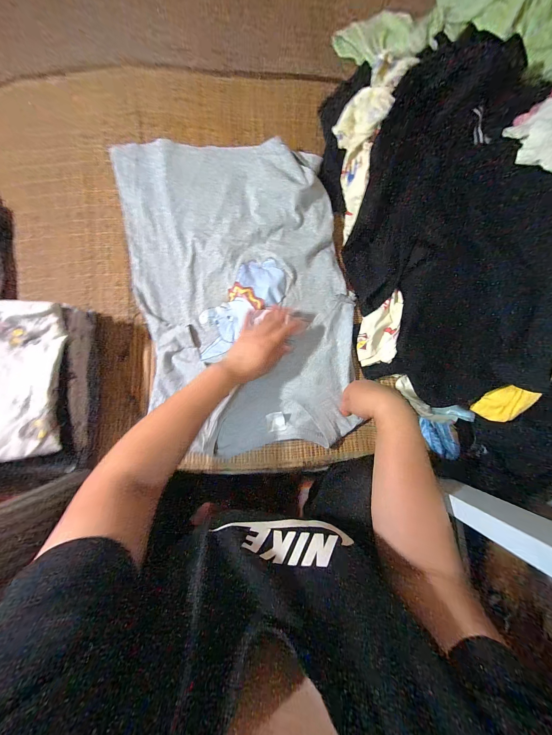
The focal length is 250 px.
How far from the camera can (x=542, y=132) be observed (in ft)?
1.044

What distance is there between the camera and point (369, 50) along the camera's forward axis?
1.760 feet

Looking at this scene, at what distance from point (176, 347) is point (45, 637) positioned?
0.371m

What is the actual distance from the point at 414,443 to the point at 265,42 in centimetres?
83.7

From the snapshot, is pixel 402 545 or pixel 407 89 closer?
pixel 402 545

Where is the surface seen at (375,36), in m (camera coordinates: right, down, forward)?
(0.213, -0.710, 0.544)

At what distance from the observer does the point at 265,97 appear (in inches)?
19.46

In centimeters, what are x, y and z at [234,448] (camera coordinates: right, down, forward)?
(-7.3, 14.2, 44.1)

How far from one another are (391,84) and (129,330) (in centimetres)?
62.0

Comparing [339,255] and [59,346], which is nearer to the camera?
[59,346]

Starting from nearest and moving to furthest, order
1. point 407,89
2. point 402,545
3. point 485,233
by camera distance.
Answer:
point 402,545 < point 485,233 < point 407,89

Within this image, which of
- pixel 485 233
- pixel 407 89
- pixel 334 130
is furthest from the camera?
pixel 334 130

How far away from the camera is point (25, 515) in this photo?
29.6 centimetres

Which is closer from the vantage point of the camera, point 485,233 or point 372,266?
point 485,233

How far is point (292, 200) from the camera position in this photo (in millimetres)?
490

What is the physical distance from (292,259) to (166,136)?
1.141 ft

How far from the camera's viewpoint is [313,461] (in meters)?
0.444

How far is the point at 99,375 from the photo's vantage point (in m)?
0.473

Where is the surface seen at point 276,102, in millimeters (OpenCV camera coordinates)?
(0, -522, 498)

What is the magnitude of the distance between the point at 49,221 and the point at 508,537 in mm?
838

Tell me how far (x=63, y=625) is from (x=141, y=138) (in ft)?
2.389

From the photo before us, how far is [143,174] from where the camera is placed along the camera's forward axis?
49.2 cm

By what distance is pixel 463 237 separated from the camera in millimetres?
381
